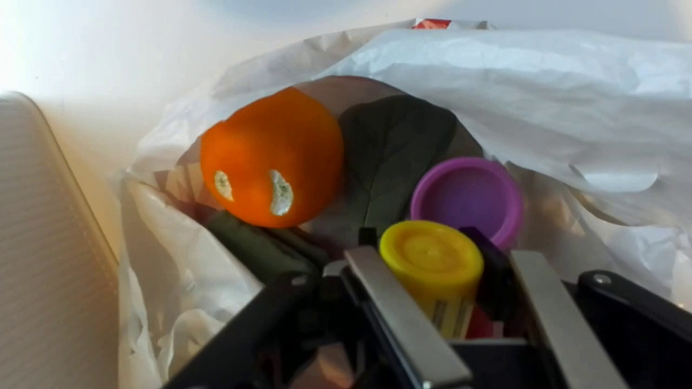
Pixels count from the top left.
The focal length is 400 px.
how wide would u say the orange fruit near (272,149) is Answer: About 2.9 inches
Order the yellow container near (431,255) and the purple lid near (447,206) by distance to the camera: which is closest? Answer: The yellow container
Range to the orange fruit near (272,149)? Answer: About 7.5 inches
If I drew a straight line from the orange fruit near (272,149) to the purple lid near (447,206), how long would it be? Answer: About 3.5 inches
